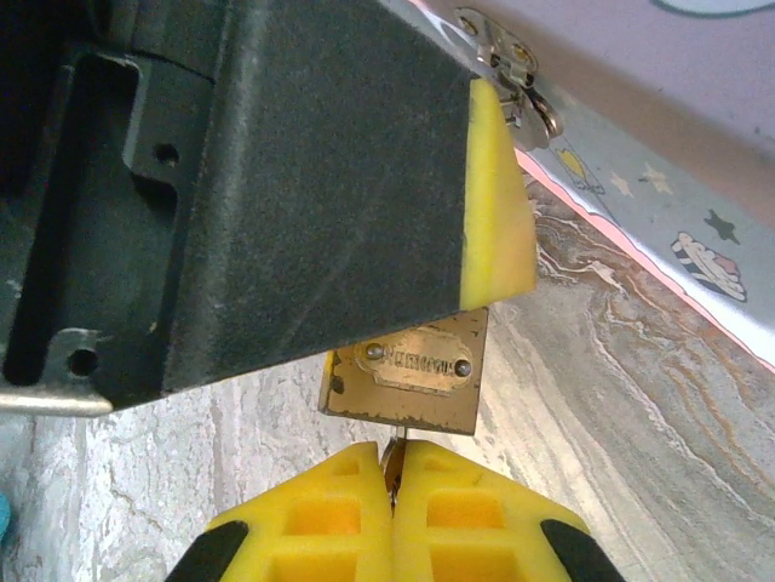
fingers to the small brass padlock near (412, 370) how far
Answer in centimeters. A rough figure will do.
2 centimeters
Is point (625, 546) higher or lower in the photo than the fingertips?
lower
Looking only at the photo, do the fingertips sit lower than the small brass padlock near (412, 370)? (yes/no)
yes
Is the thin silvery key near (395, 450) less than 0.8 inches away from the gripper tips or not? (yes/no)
yes
